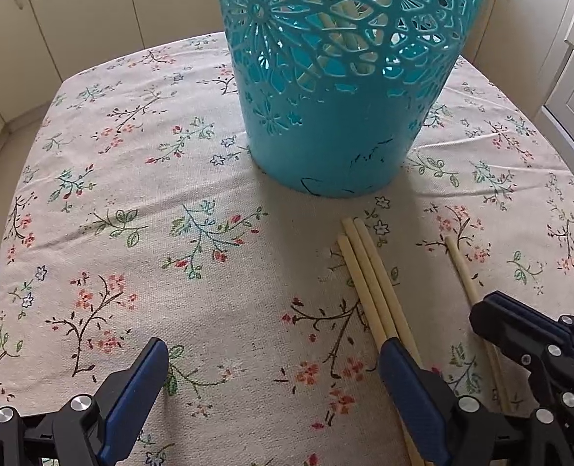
### Camera-wise, the single chopstick at <465, 275> or the teal cut-out basket at <337, 64>, which is closer? Reply in plain English.
I'd say the teal cut-out basket.

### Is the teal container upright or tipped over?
Upright

### How far is the point at <120, 306> from where the picture was taken? Reply in plain English.
Somewhere near 0.126 m.

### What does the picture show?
A teal container with cut-out patterns stands on a floral cloth near several thin, light wooden sticks, with gripper fingers at the bottom and right edges.

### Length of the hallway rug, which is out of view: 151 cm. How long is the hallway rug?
151 cm

### Compute the depth of the point at <266, 255> in camera coordinates. Reply in plain English.
The depth is 0.147 m.

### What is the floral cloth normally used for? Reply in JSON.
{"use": "covering a table"}

